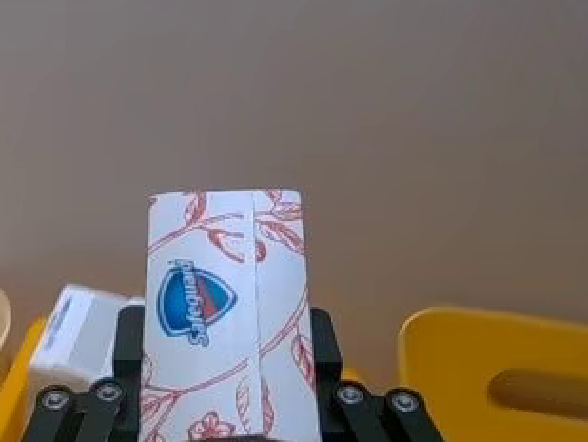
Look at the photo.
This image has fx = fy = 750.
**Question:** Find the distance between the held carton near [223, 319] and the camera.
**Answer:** About 15.1cm

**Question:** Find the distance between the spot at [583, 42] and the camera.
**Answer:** About 33.0cm

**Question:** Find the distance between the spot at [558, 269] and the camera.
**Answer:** About 39.0cm

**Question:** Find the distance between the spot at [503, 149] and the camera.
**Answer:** About 35.7cm

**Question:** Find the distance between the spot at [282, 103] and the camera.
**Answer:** About 35.0cm

